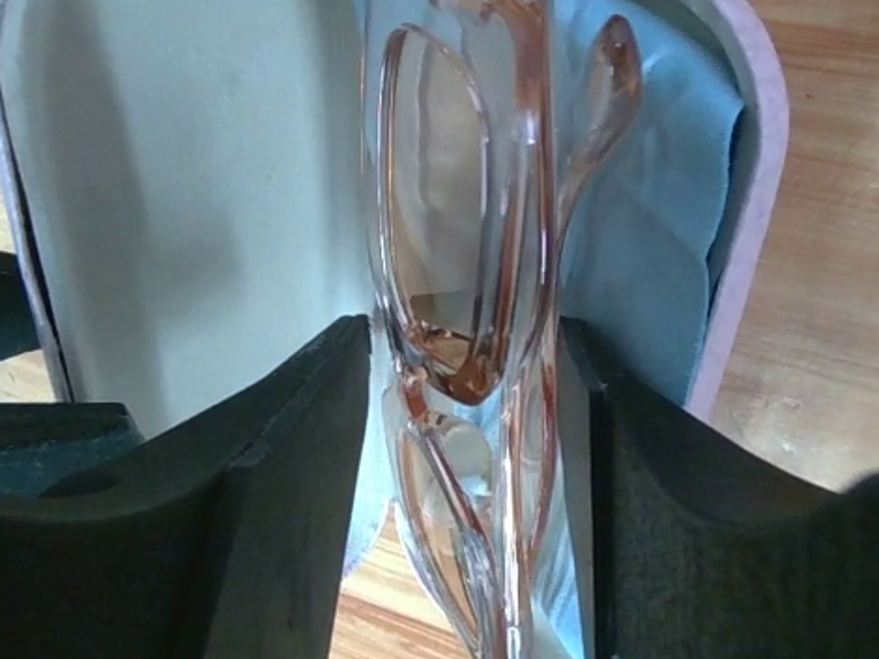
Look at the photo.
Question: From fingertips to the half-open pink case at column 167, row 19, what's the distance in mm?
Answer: 73 millimetres

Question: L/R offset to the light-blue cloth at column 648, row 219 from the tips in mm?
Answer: 27 millimetres right

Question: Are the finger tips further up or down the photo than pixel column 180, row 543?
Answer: up

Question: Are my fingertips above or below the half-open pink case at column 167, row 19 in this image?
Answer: below

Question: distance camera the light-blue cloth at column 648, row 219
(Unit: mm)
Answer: 108 millimetres

